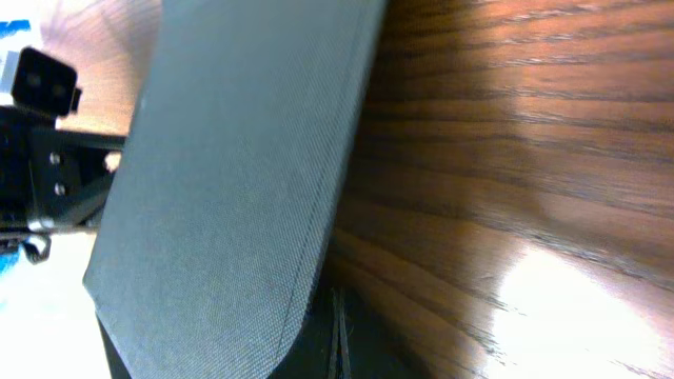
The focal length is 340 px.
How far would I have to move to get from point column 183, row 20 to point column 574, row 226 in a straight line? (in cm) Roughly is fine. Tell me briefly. Best guess: 20 centimetres.
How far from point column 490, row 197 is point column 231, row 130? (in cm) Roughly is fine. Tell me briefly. Estimated: 9 centimetres.
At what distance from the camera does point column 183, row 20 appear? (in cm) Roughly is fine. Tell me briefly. 18 centimetres.
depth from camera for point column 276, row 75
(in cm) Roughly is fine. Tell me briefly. It's about 11 centimetres away.
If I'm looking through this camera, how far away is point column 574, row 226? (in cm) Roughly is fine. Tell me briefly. The camera is 9 centimetres from point column 574, row 226.
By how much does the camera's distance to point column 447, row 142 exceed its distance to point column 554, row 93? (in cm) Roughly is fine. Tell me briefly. 2 centimetres farther.
